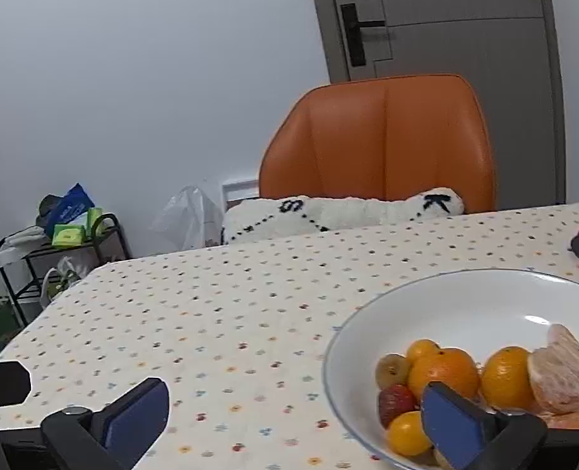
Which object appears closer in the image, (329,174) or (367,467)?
(367,467)

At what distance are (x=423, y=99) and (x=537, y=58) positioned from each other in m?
1.059

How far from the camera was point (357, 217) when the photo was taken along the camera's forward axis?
2.646 feet

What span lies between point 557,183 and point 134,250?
71.99 inches

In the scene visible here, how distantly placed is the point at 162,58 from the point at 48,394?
1.613 meters

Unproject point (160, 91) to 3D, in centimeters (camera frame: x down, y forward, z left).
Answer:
(-57.3, 176.2, 50.7)

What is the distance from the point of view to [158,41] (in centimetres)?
168.7

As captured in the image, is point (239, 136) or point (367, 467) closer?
point (367, 467)

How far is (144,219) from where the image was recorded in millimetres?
1979

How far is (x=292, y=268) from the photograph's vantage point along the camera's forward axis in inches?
20.13

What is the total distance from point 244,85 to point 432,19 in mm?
739

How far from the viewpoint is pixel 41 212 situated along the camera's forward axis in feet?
6.297

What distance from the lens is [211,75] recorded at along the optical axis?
5.633ft

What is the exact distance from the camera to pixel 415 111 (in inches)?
32.35

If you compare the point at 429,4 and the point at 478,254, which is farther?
the point at 429,4

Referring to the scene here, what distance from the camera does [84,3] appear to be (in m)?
1.648

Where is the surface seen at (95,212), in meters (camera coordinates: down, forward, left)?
(-0.104, 1.881, 0.820)

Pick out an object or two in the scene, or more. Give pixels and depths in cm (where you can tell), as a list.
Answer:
- red fruit (396, 404): 24.3 cm
- white bowl (469, 280): 34.0 cm
- dotted tablecloth (254, 324): 41.5 cm
- peeled tangerine (564, 371): 21.7 cm
- small yellow fruit (409, 433)
